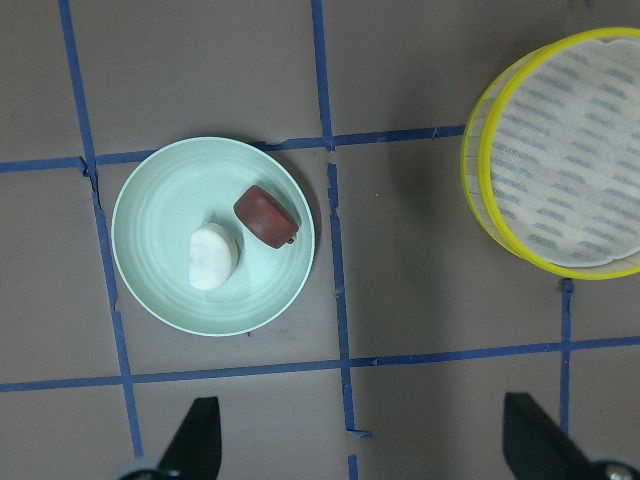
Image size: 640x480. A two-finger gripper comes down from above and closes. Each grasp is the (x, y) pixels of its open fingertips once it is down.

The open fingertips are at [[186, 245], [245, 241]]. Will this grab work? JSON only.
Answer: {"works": true}

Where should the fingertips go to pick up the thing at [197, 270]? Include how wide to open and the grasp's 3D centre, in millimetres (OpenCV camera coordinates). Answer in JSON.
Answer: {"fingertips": [[184, 252], [249, 252]], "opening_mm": 65, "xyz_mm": [-107, 11, 472]}

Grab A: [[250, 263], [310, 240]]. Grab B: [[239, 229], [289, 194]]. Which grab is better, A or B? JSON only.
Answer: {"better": "B", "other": "slips"}

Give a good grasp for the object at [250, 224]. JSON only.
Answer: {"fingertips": [[248, 235], [288, 194]]}

